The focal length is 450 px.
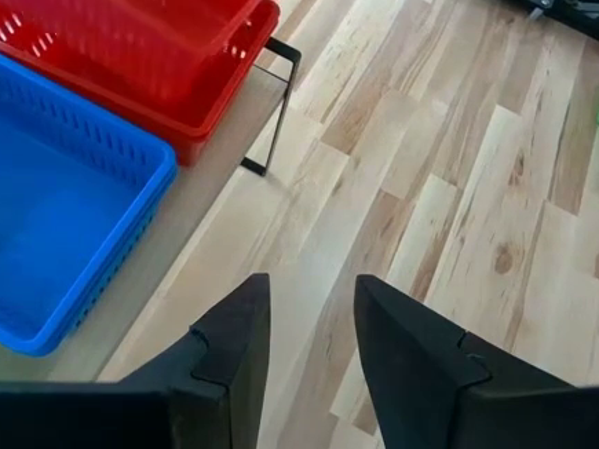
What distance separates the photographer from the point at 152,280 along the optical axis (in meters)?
0.26

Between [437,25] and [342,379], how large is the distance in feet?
1.56

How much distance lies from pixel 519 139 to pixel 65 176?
512 mm

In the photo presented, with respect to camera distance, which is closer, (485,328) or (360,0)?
(485,328)

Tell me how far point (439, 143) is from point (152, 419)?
537mm

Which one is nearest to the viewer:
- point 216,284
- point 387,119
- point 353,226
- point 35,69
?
point 35,69

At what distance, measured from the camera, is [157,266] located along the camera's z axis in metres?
0.27

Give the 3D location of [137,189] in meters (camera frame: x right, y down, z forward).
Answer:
(-0.095, -0.021, 0.257)

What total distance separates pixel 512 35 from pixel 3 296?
2.207 feet

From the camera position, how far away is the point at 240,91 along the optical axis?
0.33 metres

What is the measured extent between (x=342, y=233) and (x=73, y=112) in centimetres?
29.5

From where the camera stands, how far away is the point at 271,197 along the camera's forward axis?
1.517ft

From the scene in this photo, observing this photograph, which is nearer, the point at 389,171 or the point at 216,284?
the point at 216,284

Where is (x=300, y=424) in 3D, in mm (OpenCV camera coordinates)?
(1, 174, 390)

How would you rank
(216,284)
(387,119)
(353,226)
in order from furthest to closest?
(387,119) → (353,226) → (216,284)

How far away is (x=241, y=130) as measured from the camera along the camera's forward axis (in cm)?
31.5

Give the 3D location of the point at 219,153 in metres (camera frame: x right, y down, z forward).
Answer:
(-0.055, -0.049, 0.304)

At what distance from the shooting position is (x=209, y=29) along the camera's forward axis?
1.009ft

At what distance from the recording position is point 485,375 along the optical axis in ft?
0.20

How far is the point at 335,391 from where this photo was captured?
1.330ft

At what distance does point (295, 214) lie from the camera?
461 mm

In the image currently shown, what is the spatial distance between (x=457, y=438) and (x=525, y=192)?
529 mm

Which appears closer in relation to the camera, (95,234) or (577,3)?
(95,234)
